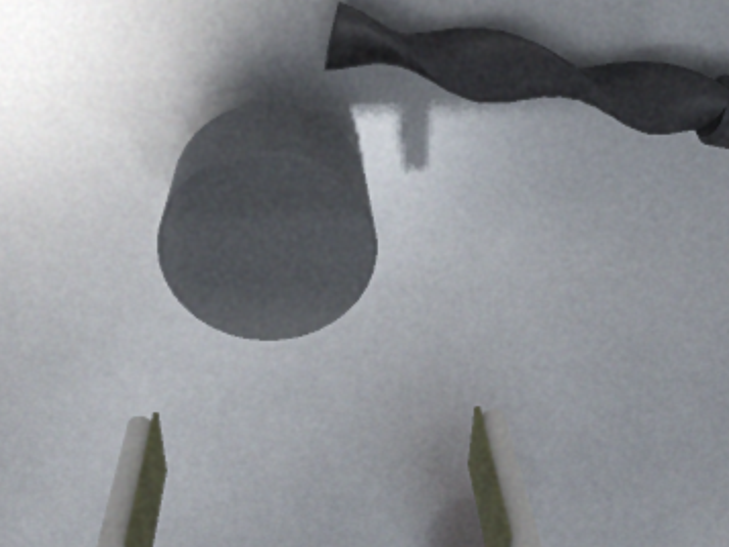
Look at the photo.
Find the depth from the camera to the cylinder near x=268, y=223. 14.0 cm.
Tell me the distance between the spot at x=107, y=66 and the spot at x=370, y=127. 4.9 cm.
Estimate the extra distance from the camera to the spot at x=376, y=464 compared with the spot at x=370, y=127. 4.6 cm.
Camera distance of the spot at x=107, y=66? 14.7 cm.
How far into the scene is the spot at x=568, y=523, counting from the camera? 21.8 cm.
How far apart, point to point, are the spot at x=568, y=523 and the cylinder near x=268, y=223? 12.5 cm.
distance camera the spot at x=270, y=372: 18.6 cm.
